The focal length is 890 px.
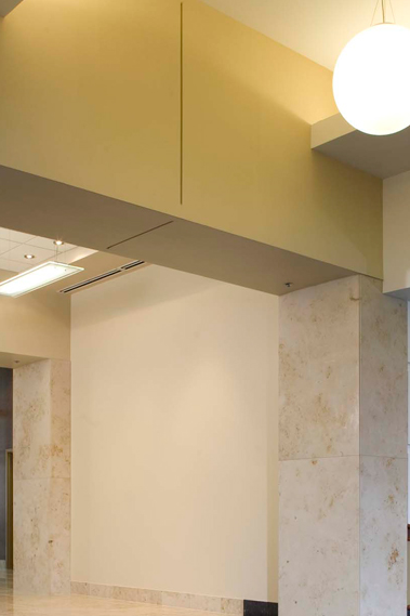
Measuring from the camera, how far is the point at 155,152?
23.6 ft

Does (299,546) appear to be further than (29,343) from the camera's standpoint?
No

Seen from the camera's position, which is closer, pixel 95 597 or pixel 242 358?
pixel 242 358

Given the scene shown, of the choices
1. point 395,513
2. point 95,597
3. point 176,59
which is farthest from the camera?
point 95,597

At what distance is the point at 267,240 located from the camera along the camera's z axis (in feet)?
26.5

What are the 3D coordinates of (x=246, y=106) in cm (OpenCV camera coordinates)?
(37, -183, 801)

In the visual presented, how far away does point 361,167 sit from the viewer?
9035 mm

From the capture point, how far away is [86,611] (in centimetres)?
1125

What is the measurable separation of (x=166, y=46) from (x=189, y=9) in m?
0.56

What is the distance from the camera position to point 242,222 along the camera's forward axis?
309 inches

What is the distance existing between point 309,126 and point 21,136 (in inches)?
131

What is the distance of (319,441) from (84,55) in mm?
4604

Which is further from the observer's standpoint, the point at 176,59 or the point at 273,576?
the point at 273,576

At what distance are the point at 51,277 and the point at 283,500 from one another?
4263mm

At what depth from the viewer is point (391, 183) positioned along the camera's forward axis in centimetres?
930

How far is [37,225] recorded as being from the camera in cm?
762

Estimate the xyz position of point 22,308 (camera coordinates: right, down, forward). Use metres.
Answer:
(-2.85, -0.02, 14.10)

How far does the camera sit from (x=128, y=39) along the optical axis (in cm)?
713

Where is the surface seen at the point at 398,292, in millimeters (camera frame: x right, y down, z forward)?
(2011, -162, 9285)

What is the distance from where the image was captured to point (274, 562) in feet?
33.6

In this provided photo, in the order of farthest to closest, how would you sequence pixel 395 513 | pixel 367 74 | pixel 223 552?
pixel 223 552, pixel 395 513, pixel 367 74

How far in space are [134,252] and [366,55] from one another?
3.40 meters

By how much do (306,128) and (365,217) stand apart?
1.18 m
